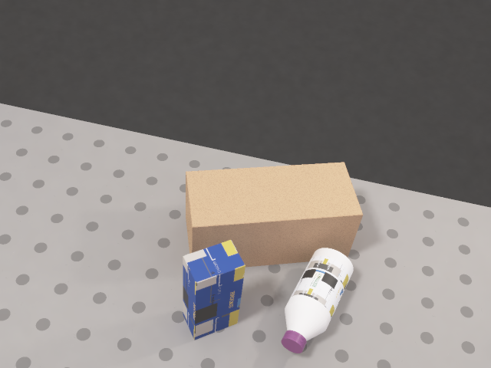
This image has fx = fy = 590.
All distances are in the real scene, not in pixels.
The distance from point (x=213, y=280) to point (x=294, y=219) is 16.1 cm.
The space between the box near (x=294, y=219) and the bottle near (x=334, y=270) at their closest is 0.7 cm.
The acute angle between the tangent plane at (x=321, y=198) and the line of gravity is 90°.
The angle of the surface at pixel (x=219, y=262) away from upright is 90°.
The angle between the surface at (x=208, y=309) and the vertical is 0°.
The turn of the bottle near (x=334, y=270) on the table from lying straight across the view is 63°.
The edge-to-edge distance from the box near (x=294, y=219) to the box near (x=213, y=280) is 4.9 cm.
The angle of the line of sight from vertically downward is 42°.
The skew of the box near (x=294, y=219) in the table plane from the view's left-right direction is 9°.
